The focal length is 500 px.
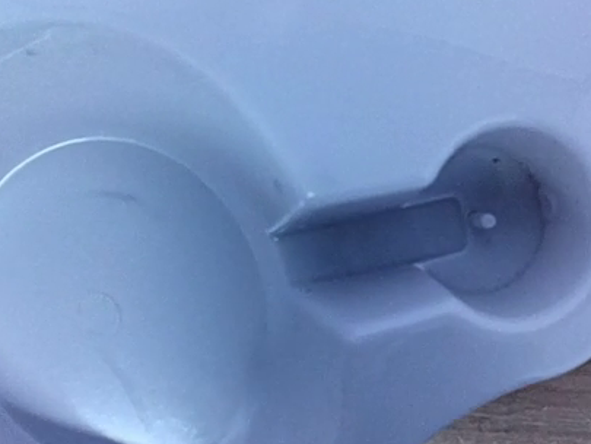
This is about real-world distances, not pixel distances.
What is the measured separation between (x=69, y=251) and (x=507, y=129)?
0.104 metres

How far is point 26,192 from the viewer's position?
115mm

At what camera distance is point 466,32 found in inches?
3.00

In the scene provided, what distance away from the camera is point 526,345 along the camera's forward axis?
0.247ft

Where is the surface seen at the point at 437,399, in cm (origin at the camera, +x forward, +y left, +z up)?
(7.6, -2.3, -2.9)

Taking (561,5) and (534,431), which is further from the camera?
(534,431)

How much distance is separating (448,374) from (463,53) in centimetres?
5.4

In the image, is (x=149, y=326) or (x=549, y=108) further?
(x=149, y=326)

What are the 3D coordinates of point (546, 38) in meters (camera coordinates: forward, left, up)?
(0.075, -0.043, 0.033)

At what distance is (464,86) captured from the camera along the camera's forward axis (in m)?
0.077

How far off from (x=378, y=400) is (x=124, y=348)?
7.1 cm

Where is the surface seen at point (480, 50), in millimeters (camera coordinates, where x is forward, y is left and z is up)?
(76, -30, 29)

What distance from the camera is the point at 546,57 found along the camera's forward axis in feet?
0.246

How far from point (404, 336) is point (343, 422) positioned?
0.018 m

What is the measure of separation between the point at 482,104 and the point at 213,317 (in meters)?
0.078

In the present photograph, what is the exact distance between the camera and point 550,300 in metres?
0.078

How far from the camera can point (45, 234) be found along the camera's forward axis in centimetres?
11.7

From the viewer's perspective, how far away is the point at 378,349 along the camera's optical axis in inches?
3.02

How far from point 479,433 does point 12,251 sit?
138 millimetres

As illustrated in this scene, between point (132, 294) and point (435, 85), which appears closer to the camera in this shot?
point (435, 85)

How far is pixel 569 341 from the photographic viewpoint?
0.247 feet
